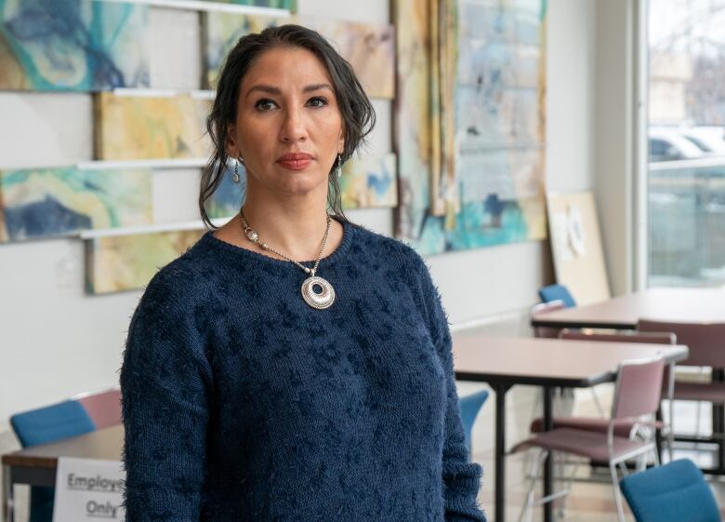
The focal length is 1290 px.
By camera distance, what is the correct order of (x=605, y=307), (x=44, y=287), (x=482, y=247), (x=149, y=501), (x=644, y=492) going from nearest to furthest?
(x=149, y=501) < (x=644, y=492) < (x=44, y=287) < (x=605, y=307) < (x=482, y=247)

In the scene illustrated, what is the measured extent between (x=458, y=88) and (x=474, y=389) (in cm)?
213

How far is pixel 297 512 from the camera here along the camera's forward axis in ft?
5.61

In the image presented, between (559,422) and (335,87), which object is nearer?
(335,87)

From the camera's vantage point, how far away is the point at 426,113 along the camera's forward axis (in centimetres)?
880

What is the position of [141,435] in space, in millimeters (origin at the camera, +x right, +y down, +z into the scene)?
(-289, 228, 1690)

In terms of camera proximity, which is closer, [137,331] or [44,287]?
[137,331]

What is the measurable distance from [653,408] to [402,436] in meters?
4.32

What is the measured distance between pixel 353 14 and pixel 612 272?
425 cm

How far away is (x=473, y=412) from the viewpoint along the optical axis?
16.6 feet

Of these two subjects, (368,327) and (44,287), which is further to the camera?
(44,287)

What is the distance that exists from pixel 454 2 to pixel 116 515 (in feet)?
19.3

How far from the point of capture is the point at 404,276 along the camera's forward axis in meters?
1.91

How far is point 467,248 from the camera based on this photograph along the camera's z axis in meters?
9.31

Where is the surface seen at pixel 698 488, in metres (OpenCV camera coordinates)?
(0.97, 0.66, 3.75)

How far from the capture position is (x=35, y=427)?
4.50 metres

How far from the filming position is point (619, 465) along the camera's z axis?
297 inches

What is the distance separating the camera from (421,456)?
1806 mm

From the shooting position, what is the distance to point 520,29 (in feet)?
32.7

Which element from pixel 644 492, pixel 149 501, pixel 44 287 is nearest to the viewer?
pixel 149 501

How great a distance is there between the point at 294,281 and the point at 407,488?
0.33 m

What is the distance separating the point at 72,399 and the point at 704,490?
2.34 meters

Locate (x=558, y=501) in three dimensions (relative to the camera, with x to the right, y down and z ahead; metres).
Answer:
(1.05, 1.29, 6.95)
